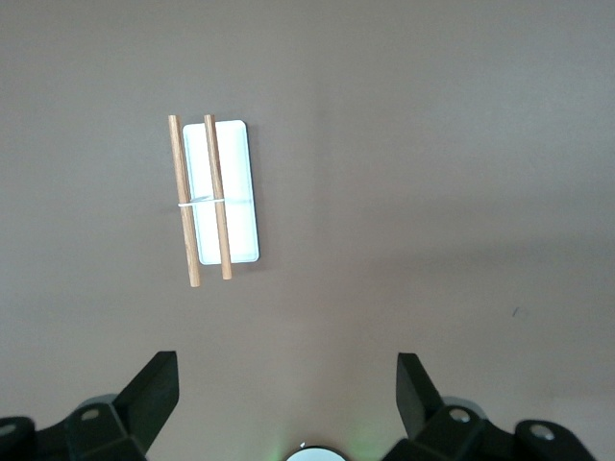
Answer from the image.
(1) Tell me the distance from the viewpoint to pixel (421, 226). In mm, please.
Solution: 636 mm.
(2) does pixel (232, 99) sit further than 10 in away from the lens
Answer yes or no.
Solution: Yes.
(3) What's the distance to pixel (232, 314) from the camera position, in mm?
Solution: 677 mm.
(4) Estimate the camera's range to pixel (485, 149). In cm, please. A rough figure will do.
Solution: 61 cm.
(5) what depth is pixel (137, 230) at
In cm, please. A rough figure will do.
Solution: 66 cm.
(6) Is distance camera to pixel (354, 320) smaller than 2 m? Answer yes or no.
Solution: Yes.
